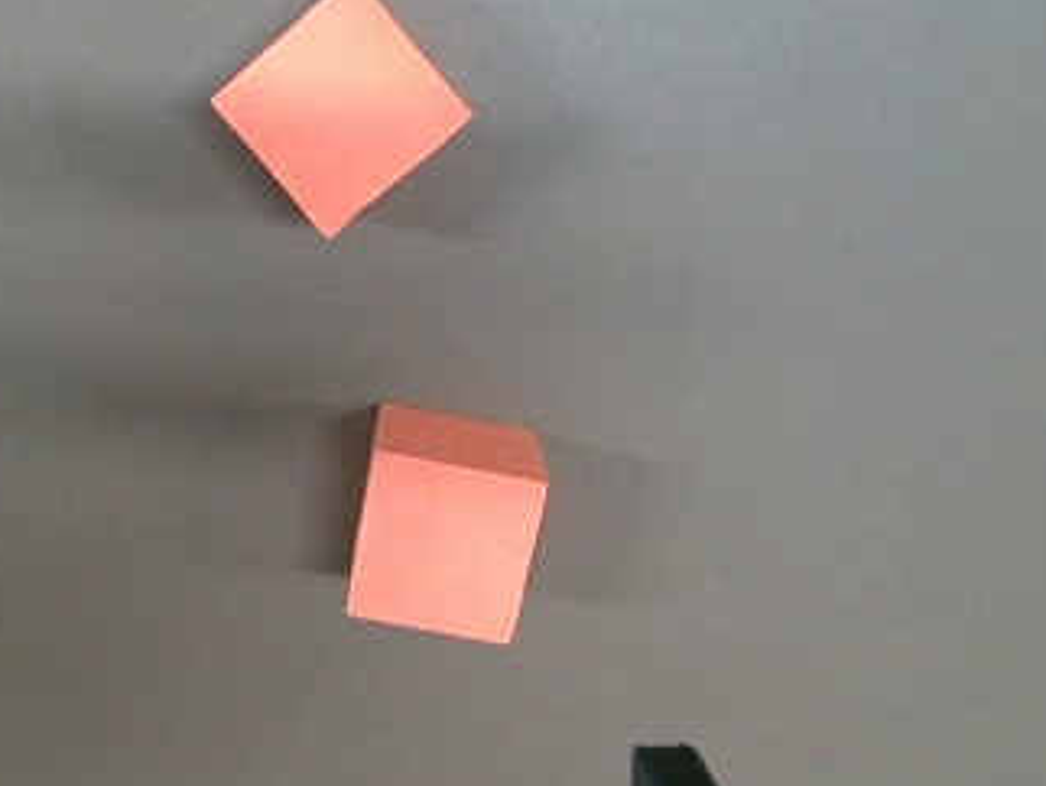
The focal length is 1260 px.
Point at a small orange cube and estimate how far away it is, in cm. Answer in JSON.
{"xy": [336, 108], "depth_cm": 39.9}
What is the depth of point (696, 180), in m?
0.454
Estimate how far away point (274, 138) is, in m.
0.402
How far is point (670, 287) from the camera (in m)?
0.463
